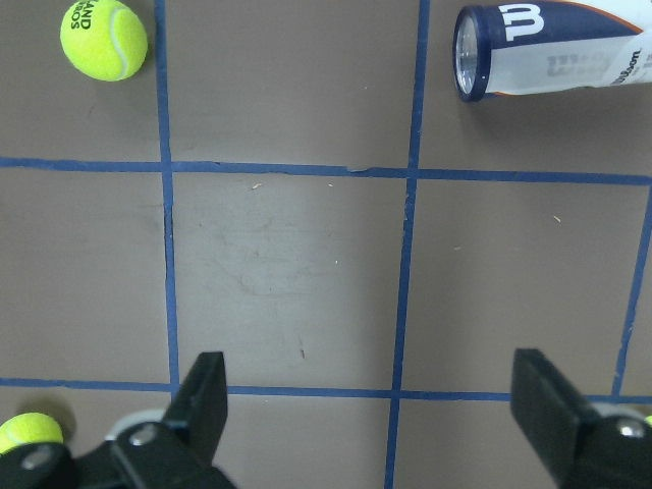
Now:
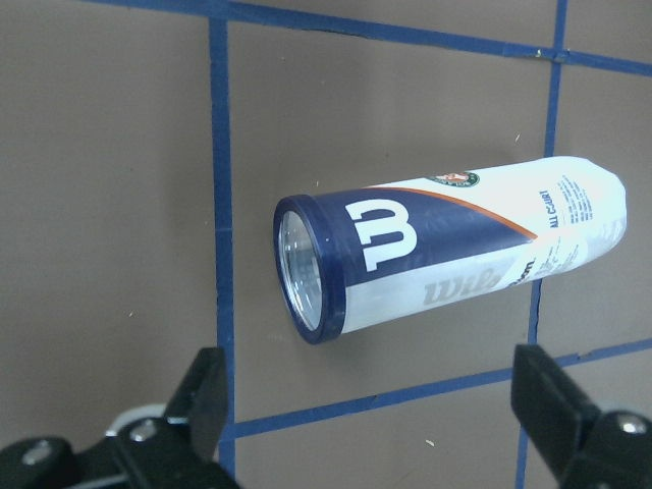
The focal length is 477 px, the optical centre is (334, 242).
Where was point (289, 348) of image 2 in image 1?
[457, 126]
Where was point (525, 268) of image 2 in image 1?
[632, 57]
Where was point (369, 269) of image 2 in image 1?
[508, 40]
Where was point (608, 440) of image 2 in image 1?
on the gripper
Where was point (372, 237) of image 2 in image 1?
[512, 21]
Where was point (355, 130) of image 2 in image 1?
out of view
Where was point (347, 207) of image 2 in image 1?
[500, 7]
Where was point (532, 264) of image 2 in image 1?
[638, 53]
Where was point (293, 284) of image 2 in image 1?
[462, 72]
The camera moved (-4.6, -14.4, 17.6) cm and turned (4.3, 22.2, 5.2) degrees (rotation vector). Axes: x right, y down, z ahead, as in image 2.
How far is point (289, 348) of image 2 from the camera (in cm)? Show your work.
Same point in image 1: (457, 126)
Lens distortion: small
With the camera's turn undone = (457, 126) rotated by (-4.3, -22.2, -5.2) degrees = (260, 164)
Disparity in y = 164 - 348 = -184 px
Pixels from centre = 164 - 242 = -78 px
Depth = (focal length * move down - pixels from centre * move ahead) / disparity = (477 * (-14.4) - (-78) * 17.6) / (-184) = (-6868.8 - (-1372.8)) / (-184) = -5496 / (-184) = 29.9 cm
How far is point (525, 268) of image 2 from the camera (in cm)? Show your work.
Same point in image 1: (632, 57)
Lens distortion: small
With the camera's turn undone = (632, 57) rotated by (-4.3, -22.2, -5.2) degrees = (400, 104)
Disparity in y = 104 - 268 = -164 px
Pixels from centre = 104 - 242 = -138 px
Depth = (focal length * move down - pixels from centre * move ahead) / disparity = (477 * (-14.4) - (-138) * 17.6) / (-164) = (-6868.8 - (-2428.8)) / (-164) = -4440 / (-164) = 27.1 cm
